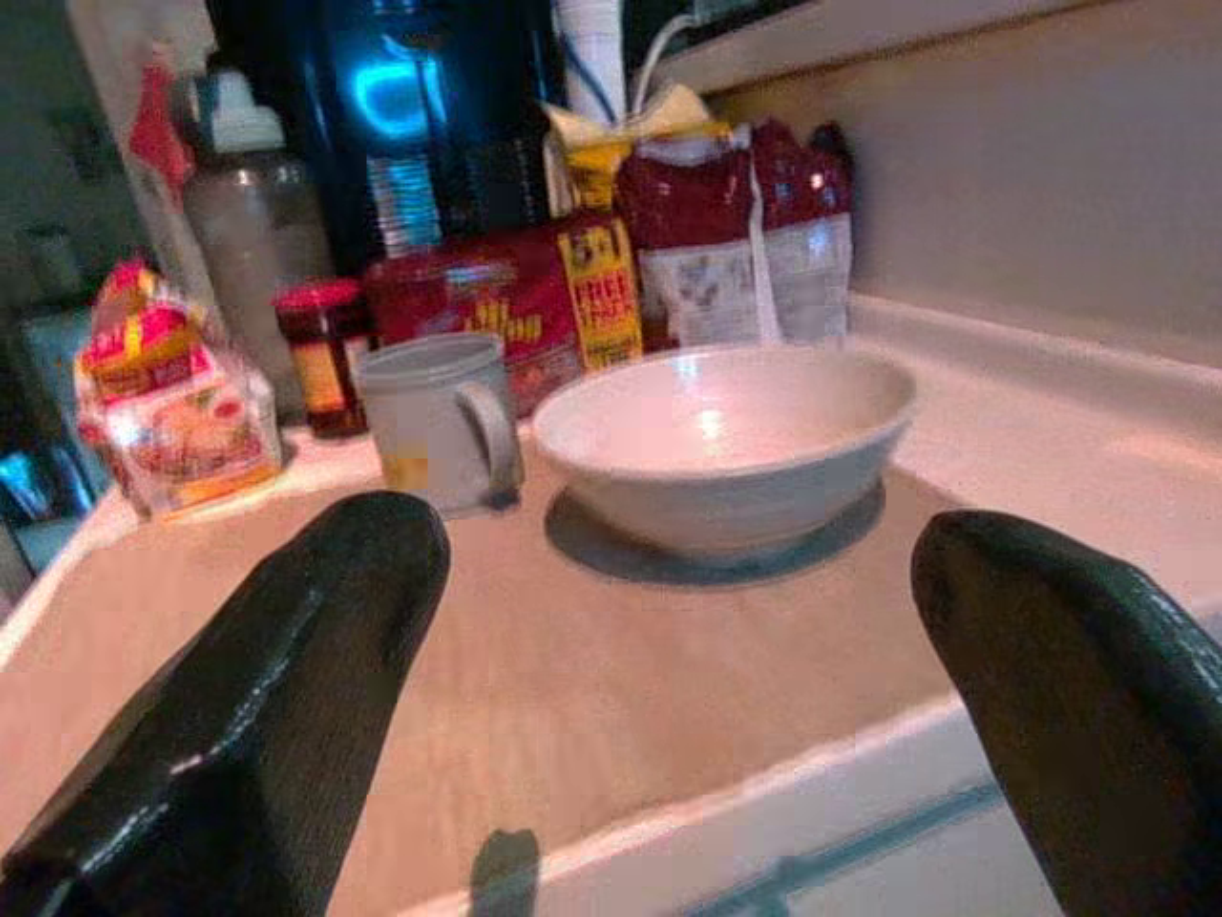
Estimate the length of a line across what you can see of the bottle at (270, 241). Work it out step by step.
True size ≈ 8.5 cm
Opposite edges: (206, 264), (321, 224)
Apparent size = √((321 − 206)² + (264 − 224)²) = 122 px
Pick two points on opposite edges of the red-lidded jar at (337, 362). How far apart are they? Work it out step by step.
True size ≈ 10.7 cm
Opposite edges: (313, 283), (359, 433)
Apparent size = √((359 − 313)² + (433 − 283)²) = 157 px
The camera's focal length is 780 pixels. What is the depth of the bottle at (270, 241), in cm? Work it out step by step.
Distance from the camera = focal length × true size / apparent size = 780 × 8.5 / 122 = 54.3 cm
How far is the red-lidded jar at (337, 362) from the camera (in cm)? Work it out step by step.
Distance from the camera = focal length × true size / apparent size = 780 × 10.7 / 157 = 53.2 cm
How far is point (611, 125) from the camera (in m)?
0.685
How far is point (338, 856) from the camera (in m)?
0.076
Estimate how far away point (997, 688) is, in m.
0.086
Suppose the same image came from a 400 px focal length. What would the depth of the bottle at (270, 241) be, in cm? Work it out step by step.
Distance from the camera = focal length × true size / apparent size = 400 × 8.5 / 122 = 27.9 cm
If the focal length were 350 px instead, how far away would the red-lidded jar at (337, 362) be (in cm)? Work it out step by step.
Distance from the camera = focal length × true size / apparent size = 350 × 10.7 / 157 = 23.9 cm
